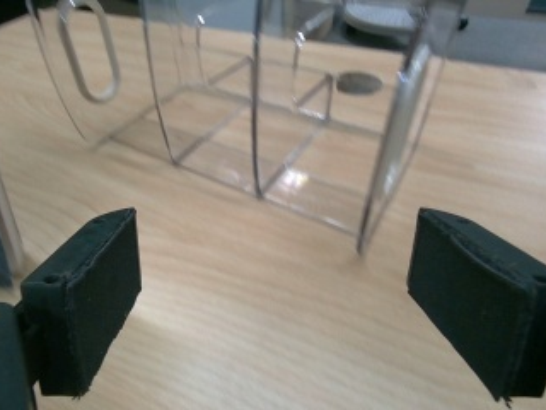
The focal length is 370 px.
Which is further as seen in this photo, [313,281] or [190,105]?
[190,105]

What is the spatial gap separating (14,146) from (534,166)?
0.427 metres

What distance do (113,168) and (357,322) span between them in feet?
0.704

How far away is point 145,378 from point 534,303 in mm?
172

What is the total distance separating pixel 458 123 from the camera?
33.4 cm

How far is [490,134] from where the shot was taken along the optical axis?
0.322 meters

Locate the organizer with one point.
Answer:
[256, 111]

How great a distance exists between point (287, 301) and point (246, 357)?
39mm

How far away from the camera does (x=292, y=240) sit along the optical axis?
24.0 cm

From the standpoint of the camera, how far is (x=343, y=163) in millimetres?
293

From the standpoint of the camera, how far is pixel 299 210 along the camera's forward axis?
0.847ft

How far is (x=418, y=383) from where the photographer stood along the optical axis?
0.184 metres

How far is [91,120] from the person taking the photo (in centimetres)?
33.8

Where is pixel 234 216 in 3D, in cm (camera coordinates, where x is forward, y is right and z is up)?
(25.4, -2.7, -0.8)

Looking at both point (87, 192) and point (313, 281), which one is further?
point (87, 192)

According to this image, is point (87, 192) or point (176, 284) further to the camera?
point (87, 192)

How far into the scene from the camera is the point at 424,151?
30.7 cm

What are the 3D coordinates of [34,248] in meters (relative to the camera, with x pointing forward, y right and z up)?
(0.231, -0.157, -0.029)
